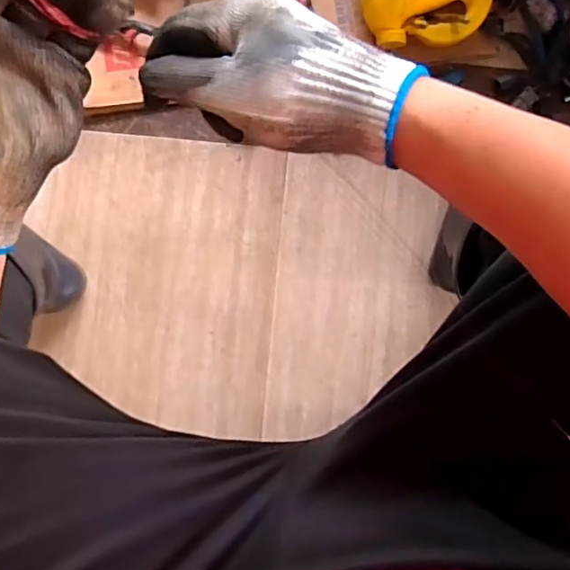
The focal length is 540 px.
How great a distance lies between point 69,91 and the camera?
24.3cm

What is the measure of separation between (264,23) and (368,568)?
0.36m

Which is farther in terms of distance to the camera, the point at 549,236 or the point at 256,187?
the point at 256,187

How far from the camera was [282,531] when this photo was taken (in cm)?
42.7

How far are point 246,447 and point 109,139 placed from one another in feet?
1.66

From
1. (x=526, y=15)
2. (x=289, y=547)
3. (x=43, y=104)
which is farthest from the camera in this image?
(x=526, y=15)

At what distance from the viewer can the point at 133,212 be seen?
2.597 feet

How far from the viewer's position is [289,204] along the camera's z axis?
785 millimetres

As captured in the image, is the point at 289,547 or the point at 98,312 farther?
the point at 98,312

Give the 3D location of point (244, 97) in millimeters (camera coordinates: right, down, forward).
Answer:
(-19, -88, 243)

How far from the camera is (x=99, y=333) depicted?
2.640 ft

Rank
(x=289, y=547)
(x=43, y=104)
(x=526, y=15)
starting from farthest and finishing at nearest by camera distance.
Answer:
1. (x=526, y=15)
2. (x=289, y=547)
3. (x=43, y=104)

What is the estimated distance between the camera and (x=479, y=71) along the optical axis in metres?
0.72

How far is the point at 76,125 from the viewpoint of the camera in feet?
0.82

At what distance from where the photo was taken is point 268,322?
0.80 metres

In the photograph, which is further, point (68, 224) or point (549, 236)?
point (68, 224)

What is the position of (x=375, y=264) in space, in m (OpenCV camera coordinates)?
(0.135, -0.035, 0.805)

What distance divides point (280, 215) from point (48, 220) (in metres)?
0.32

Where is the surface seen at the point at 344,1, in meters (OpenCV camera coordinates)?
(0.086, -0.409, 0.715)

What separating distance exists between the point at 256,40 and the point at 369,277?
1.940ft

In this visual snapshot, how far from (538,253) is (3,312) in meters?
0.46

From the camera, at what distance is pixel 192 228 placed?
794 mm

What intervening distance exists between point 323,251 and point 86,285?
33.7 centimetres
